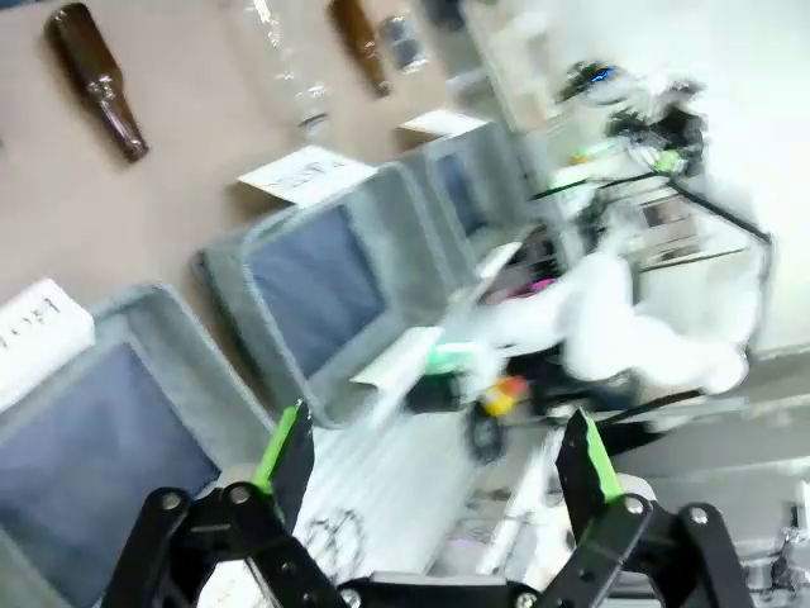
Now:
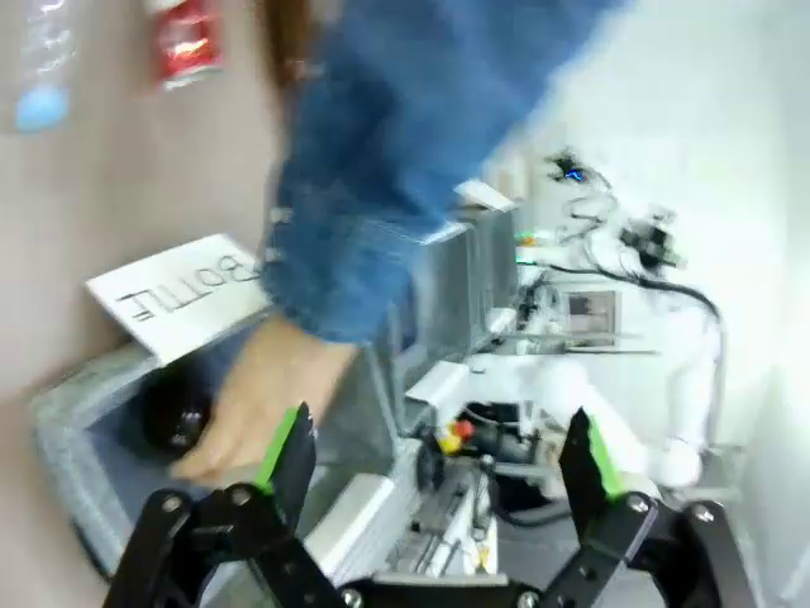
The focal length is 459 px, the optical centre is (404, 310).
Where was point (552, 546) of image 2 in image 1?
[675, 479]
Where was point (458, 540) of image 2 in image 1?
[528, 511]
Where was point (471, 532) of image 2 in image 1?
[544, 500]
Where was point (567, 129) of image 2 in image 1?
[588, 35]
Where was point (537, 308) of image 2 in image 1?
[607, 230]
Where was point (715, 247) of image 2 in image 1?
[779, 123]
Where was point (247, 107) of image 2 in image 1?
[63, 141]
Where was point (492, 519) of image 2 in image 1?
hidden
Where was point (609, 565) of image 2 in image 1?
on the gripper
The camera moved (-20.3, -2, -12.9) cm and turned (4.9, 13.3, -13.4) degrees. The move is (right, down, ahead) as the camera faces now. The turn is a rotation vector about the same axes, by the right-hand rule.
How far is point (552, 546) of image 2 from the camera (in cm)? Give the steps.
In image 1: (675, 479)
Lens distortion: too large to triangulate
Depth by eye ≈ 290.9 cm
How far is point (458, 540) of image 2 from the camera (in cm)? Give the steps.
In image 1: (528, 511)
Lens distortion: too large to triangulate
Depth by eye ≈ 114.2 cm
